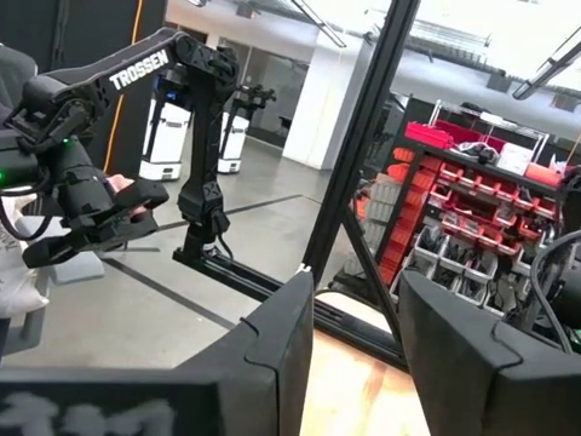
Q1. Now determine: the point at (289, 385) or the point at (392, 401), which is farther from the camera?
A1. The point at (392, 401).

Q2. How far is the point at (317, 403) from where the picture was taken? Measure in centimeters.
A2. 51.6 centimetres.

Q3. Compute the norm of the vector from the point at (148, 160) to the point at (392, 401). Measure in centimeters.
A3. 330.8 centimetres.

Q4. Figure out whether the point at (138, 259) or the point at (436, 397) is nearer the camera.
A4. The point at (436, 397).

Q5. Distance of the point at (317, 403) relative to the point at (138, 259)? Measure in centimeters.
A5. 200.7 centimetres.

